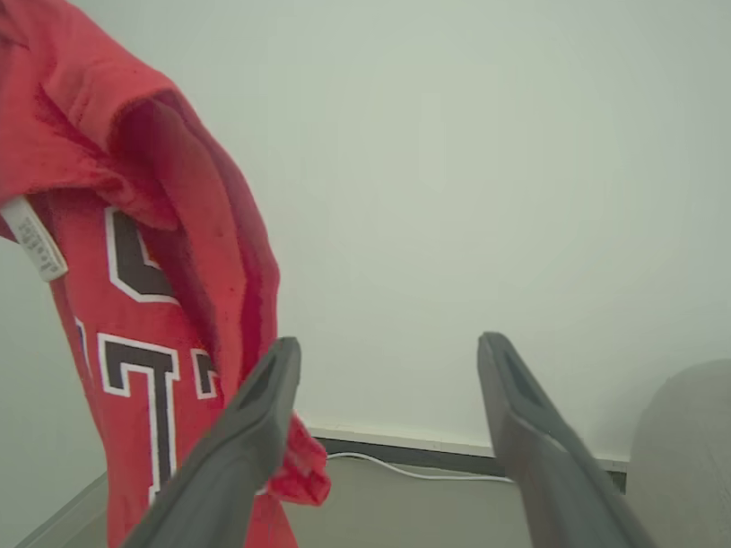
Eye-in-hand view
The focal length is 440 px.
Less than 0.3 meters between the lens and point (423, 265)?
Nope
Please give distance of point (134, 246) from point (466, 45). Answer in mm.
532 millimeters
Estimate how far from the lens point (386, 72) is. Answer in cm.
60.5 centimeters
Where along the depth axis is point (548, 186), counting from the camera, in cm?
58.8 centimeters
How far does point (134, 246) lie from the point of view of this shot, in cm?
15.4 centimeters
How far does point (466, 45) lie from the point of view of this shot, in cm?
55.6 centimeters
